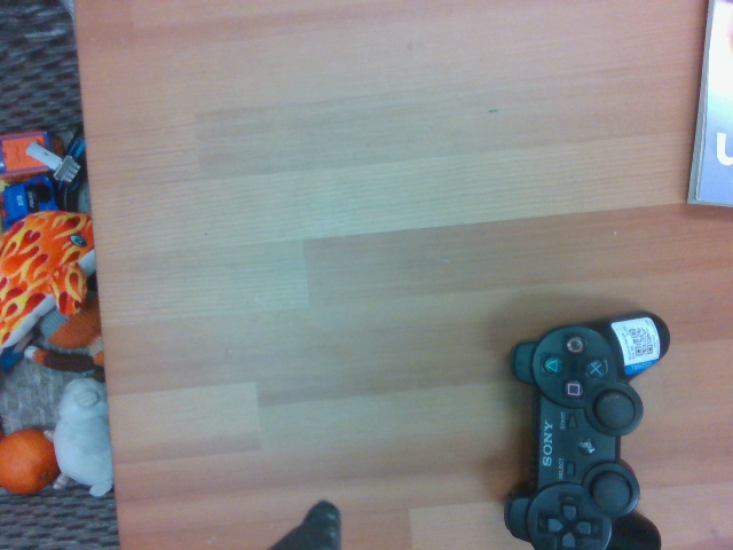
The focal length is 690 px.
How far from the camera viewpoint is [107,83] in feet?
1.360

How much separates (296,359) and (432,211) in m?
0.120

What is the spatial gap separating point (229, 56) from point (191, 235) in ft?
0.355

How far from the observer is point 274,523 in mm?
415

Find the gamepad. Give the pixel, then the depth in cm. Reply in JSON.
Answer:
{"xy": [585, 441], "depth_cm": 36.5}

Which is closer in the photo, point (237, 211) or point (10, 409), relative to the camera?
point (237, 211)

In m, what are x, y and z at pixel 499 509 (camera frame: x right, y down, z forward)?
(0.078, 0.142, 0.413)

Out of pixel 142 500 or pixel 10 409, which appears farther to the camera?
pixel 10 409

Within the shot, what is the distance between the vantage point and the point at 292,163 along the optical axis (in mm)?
412

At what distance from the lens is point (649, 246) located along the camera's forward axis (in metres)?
0.411

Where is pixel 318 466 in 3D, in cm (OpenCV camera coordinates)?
(-2.9, 11.8, 41.4)

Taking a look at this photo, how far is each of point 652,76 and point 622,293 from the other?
129 millimetres

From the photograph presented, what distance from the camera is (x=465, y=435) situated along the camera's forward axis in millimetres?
412

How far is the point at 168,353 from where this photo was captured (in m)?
0.414

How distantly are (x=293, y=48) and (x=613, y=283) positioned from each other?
234mm

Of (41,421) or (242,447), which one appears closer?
(242,447)

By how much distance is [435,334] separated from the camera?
412 mm

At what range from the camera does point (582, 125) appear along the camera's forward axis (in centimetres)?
41.1
